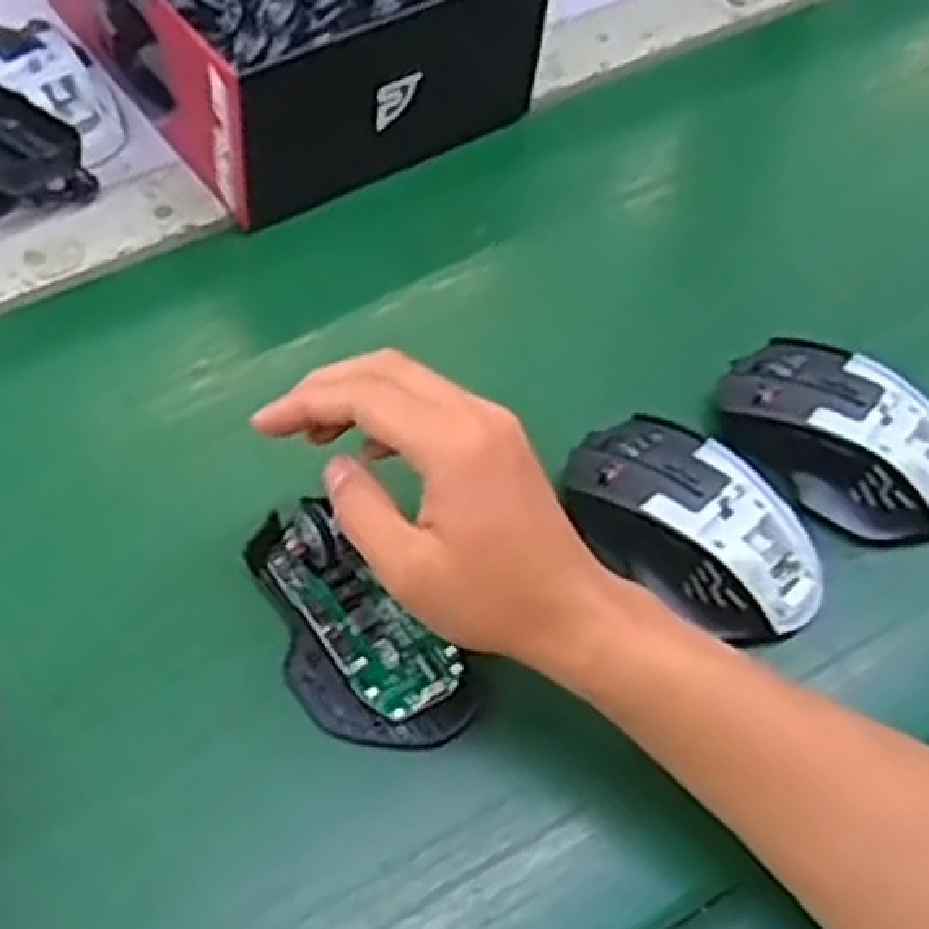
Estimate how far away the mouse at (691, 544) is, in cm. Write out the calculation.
Endpoints: (574, 448), (821, 608)
Real span: about 12.3 cm
Span in the image = sqrt((821 - 574)^2 + (608 - 448)^2) = 294 px
Focal length: about 1150 px
Distance from the camera = focal length * real span / span in the image = 1150 * 12.3 / 294 = 48.1 cm
